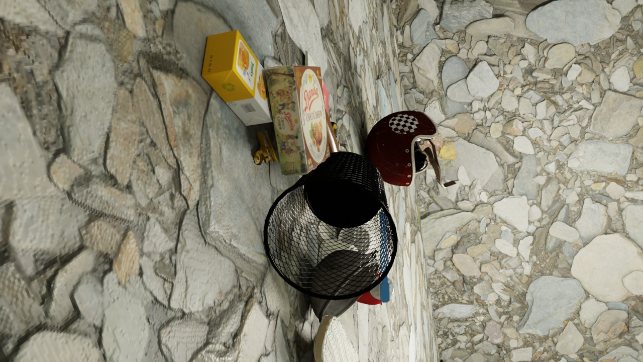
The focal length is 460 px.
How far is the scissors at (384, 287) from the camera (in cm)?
107.8
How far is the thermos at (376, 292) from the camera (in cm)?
95.5
